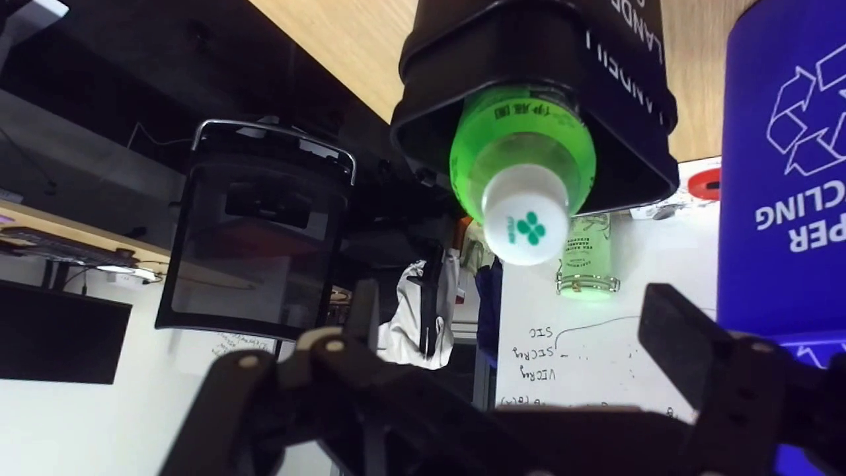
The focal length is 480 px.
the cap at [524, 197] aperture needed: 0.029 m.
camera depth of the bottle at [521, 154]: 0.192 m.
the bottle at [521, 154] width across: 0.065 m.
